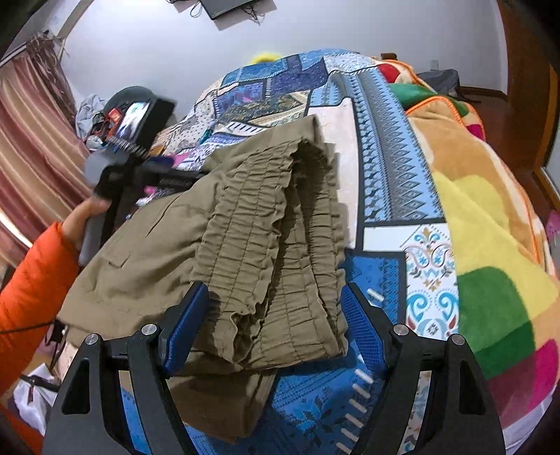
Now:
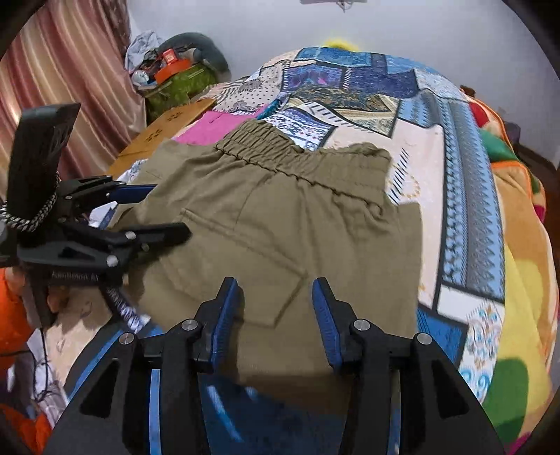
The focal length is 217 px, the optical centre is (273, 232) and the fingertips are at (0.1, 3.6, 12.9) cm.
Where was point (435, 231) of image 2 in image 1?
[352, 186]
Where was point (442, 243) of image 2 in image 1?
[361, 193]
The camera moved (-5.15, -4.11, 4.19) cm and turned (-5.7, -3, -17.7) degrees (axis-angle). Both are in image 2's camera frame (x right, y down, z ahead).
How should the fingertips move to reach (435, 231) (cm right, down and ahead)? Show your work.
Same point in image 1: (352, 186)
Lens distortion: too large to triangulate
Depth by eye ≈ 17.7 cm
Right of the camera ≈ 16.6 cm
Down from the camera ≈ -0.1 cm
From the fingertips = (right, down, depth) − fingertips = (16.6, -0.1, 17.7) − (0.1, 3.6, 12.9) = (16.5, -3.7, 4.8) cm
Is that point where the fingertips would close? no
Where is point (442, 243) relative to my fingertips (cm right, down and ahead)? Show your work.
Same point in image 1: (361, 193)
Lens distortion: too large to triangulate
Depth by eye ≈ 16.7 cm
Right of the camera ≈ 16.8 cm
Down from the camera ≈ 1.1 cm
From the fingertips = (right, down, depth) − fingertips = (16.8, 1.1, 16.7) − (0.1, 3.6, 12.9) = (16.7, -2.5, 3.8) cm
Is that point where the fingertips would close? no
